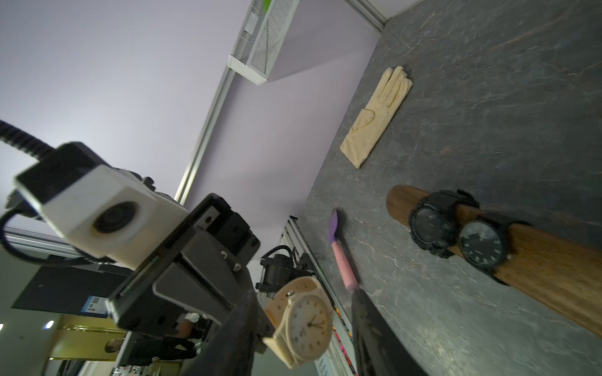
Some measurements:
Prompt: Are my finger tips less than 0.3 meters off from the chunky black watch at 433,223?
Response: yes

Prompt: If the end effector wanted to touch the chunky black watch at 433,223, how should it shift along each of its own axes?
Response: 141 millimeters right; 52 millimeters down; 125 millimeters forward

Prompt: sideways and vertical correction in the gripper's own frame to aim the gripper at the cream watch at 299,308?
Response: 2 millimeters left; 25 millimeters down

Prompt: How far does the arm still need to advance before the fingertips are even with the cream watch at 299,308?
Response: about 15 millimeters

